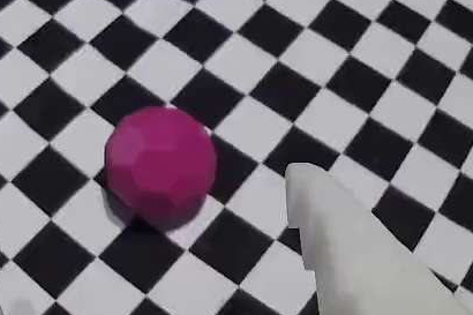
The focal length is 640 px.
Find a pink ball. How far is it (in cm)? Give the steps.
Pixel: (159, 163)
Edge pixels: (109, 140), (210, 190)
Span in pixels = sqrt((210 - 109)^2 + (190 - 140)^2) = 113 px
True span ≈ 3.3 cm
Depth = focal length * true span / span in pixels = 640 * 3.3 / 113 = 18.7 cm
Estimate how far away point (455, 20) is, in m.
0.256
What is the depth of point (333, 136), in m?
0.218
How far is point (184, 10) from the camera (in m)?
0.247
